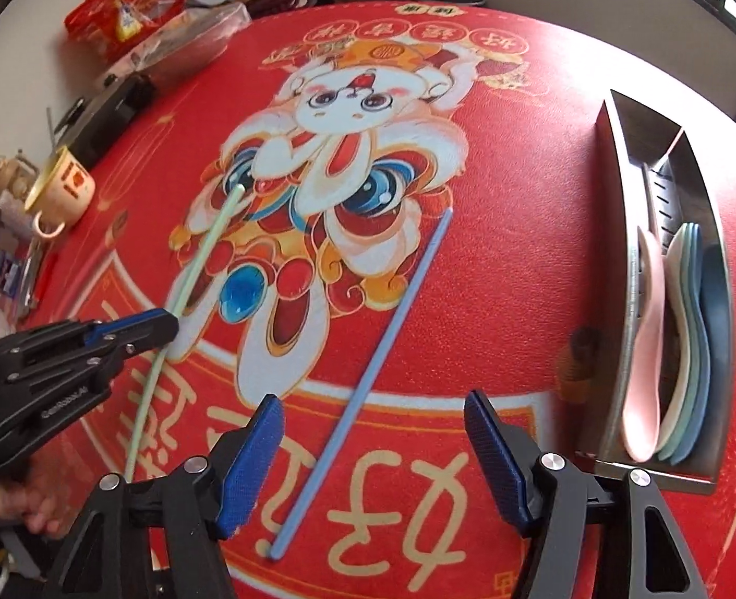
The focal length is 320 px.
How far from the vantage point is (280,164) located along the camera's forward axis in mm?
230

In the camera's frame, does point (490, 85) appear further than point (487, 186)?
Yes

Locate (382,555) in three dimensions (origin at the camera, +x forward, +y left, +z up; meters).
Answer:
(0.127, -0.007, -0.130)

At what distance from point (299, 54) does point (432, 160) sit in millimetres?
266

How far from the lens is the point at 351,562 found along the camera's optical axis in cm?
12.7

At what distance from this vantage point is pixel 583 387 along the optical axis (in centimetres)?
13.9

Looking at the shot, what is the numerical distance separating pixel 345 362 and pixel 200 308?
0.109 meters

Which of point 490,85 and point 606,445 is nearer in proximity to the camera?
point 606,445

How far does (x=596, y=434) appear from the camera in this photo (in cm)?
10.9

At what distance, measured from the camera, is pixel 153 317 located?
0.159 metres

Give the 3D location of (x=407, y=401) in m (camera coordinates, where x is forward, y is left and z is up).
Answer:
(0.155, -0.020, -0.051)

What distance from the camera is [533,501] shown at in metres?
0.059

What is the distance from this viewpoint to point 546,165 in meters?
0.191

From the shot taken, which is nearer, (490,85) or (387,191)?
(387,191)

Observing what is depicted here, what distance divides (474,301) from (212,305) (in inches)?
6.41

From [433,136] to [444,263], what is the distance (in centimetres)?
10.9

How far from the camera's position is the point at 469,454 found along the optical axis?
0.458 ft
